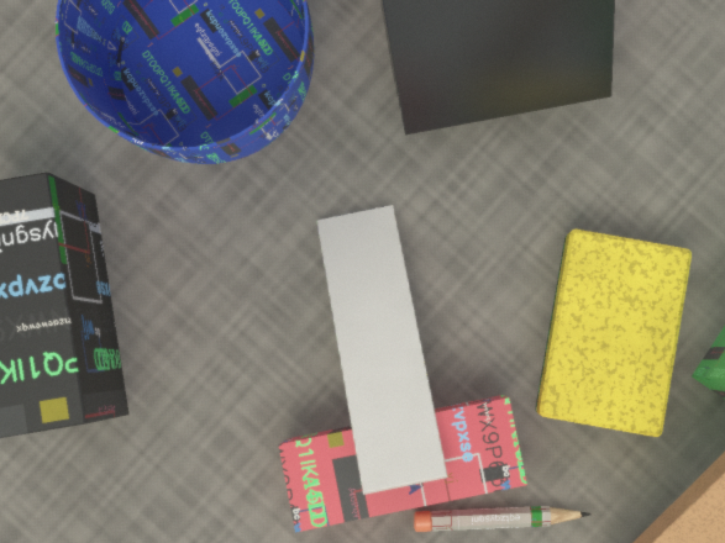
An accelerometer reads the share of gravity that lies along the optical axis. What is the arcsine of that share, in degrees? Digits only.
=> 85
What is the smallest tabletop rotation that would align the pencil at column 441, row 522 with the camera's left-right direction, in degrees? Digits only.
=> 2
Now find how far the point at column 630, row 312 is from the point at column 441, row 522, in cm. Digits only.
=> 14
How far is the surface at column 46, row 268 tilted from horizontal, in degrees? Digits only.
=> 0
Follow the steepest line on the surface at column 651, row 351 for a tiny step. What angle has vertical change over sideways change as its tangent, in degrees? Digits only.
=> 0
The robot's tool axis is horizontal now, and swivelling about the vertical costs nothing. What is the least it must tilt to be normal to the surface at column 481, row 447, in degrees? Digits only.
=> 90
